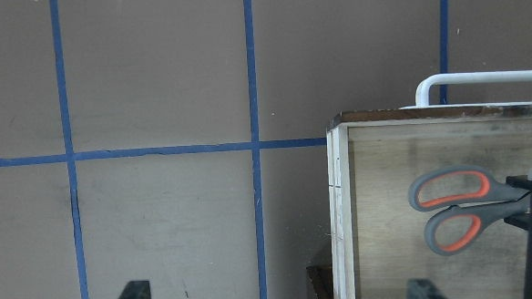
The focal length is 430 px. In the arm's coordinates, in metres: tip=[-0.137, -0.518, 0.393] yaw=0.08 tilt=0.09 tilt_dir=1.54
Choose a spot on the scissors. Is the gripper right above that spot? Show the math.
Scissors: at (510, 200)
Going straight down, the gripper lands at: (260, 177)
Gap right in the image ~ 0.221 m
Gap up in the image ~ -0.006 m
Image right, in the arm's axes = (cos(yaw), sin(yaw)) = (cos(0.08), sin(0.08)) = (0.997, 0.080)
Image up, in the arm's axes = (-sin(yaw), cos(yaw)) = (-0.080, 0.997)
Move = gap right * image right + gap up * image up = 0.221 * (0.997, 0.080) + (-0.006) * (-0.080, 0.997) = (0.221, 0.012) m
Goal = tip + move = (-0.137, -0.518) + (0.221, 0.012) = (0.084, -0.506) m
Distance to move = sqrt(0.221**2 + 0.012**2) = 0.221 m
Lined up (within 0.02 m)? 0.221 >= 0.02, so no
